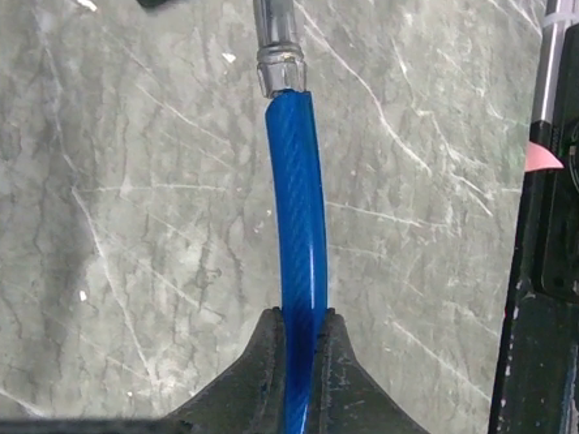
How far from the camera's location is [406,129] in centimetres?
33.5

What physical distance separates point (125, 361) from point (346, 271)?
0.401ft

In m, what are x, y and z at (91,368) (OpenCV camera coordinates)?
(-0.086, 0.066, 0.248)

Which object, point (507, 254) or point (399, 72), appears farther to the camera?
point (507, 254)

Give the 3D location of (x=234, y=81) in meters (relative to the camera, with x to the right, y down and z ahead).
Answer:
(-0.027, -0.068, 0.291)

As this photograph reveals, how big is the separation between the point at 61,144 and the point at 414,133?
193mm

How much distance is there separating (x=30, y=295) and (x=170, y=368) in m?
0.068

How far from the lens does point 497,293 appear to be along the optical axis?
35.4 cm

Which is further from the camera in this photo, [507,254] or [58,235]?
[507,254]

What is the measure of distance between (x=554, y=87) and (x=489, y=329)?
178 mm

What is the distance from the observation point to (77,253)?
25.1 centimetres

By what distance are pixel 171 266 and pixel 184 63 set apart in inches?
3.86

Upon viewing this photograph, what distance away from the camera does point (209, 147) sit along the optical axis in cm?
28.1

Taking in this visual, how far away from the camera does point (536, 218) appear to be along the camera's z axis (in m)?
0.373

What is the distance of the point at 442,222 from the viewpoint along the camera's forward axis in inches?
13.38

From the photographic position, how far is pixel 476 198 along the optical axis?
0.354m

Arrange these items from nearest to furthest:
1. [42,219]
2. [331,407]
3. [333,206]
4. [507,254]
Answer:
1. [331,407]
2. [42,219]
3. [333,206]
4. [507,254]

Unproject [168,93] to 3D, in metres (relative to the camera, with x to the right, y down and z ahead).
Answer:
(-0.056, -0.058, 0.276)

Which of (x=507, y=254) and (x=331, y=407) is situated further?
(x=507, y=254)

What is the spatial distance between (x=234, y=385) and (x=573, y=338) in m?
0.359

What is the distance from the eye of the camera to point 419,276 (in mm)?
328

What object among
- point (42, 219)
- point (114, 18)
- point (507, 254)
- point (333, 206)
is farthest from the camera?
point (507, 254)

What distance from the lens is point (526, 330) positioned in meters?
0.360
